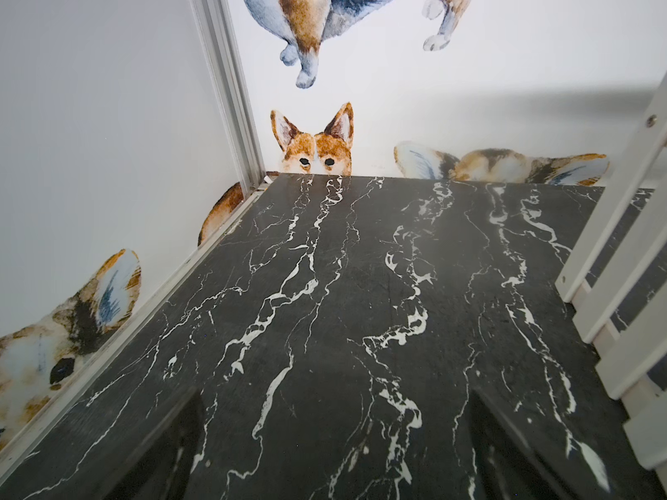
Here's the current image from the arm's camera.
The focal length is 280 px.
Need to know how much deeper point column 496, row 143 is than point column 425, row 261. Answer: 11.3 cm
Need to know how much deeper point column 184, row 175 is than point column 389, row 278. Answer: 10.9 cm
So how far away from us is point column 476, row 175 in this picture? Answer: 44.1 cm
